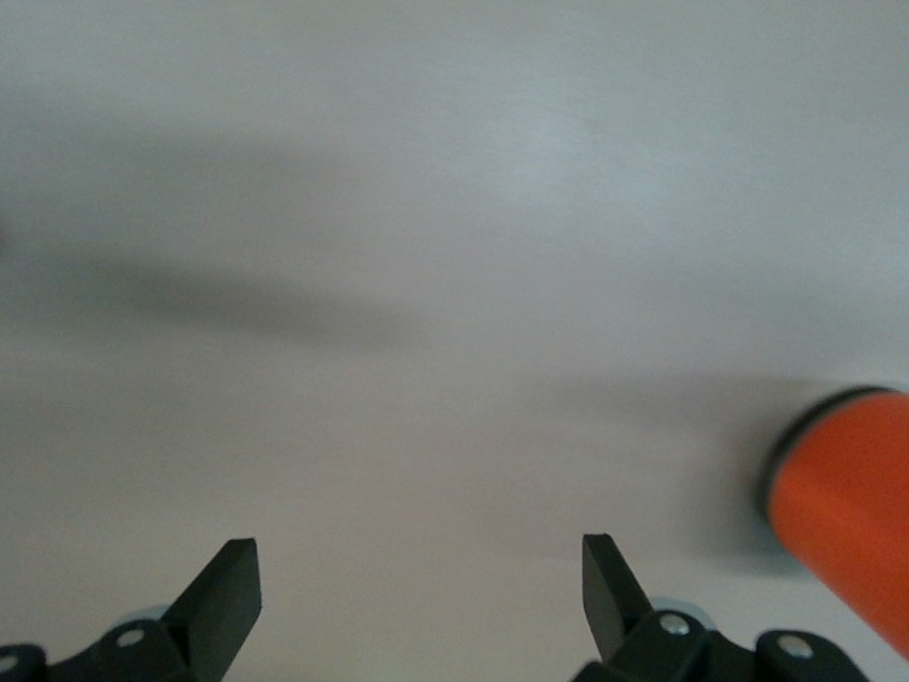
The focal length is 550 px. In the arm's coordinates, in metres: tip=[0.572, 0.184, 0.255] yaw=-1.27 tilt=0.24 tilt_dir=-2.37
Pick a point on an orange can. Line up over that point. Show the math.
Orange can: at (834, 490)
Going straight down, the gripper lands at: (399, 312)
Error right in the picture: about 0.333 m
Error up in the picture: about -0.143 m
Picture right, in the arm's axes = (cos(yaw), sin(yaw)) = (cos(-1.27), sin(-1.27)) = (0.296, -0.955)
Picture up, in the arm's axes = (-sin(yaw), cos(yaw)) = (0.955, 0.296)
Move = error right * picture right + error up * picture up = 0.333 * (0.296, -0.955) + (-0.143) * (0.955, 0.296) = (-0.038, -0.360) m
Target = tip + move = (0.572, 0.184) + (-0.038, -0.360) = (0.534, -0.176) m
Length of the move = sqrt((-0.038)^2 + (-0.360)^2) = 0.362 m
Lined up before moving (within 0.02 m)? 0.362 >= 0.02, so no
